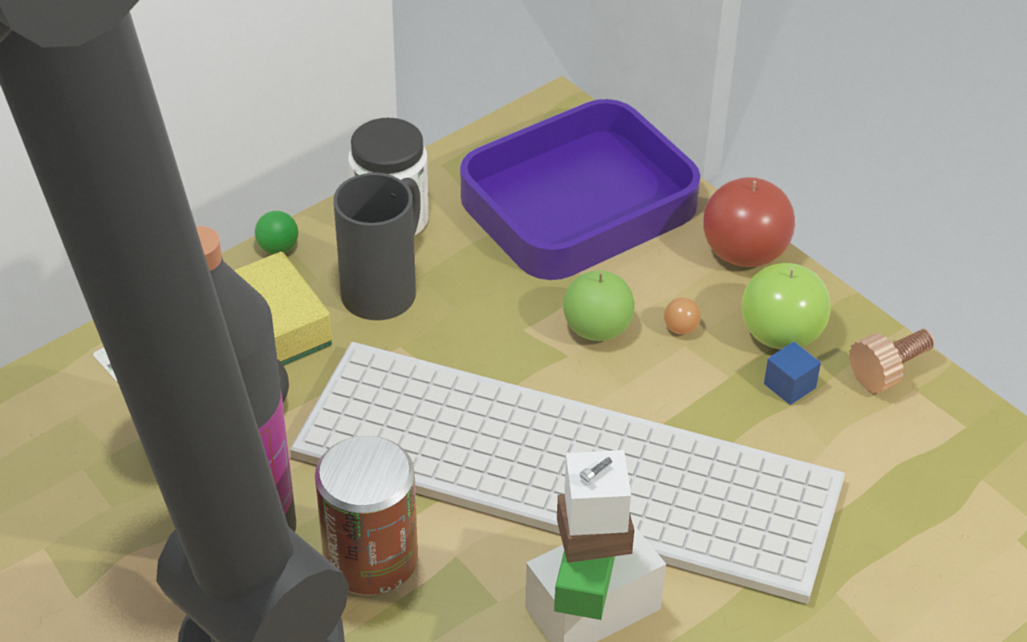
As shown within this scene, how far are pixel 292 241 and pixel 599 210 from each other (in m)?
0.29

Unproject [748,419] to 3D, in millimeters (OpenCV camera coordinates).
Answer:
(198, 83, 1539)

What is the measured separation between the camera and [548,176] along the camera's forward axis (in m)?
1.75

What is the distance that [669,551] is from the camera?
4.671 ft

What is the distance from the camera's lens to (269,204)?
215.1cm

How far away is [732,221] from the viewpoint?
5.310ft

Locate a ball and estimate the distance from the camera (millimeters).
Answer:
(682, 315), 1585 millimeters

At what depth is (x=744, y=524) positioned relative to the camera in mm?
1440

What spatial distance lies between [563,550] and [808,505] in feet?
0.71

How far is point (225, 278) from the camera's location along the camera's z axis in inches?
49.13

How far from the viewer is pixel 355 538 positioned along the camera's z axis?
1.35 m

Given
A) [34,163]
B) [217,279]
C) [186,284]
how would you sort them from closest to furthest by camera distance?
[34,163]
[186,284]
[217,279]

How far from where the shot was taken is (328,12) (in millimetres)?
2034

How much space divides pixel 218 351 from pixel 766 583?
53.1cm

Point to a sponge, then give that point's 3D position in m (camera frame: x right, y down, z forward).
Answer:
[290, 307], at (-0.192, -0.011, 1.568)

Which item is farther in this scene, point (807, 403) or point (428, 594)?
point (807, 403)

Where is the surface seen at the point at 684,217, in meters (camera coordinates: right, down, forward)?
(0.160, -0.096, 1.702)

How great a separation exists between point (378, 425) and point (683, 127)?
1652mm

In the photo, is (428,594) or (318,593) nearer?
(318,593)
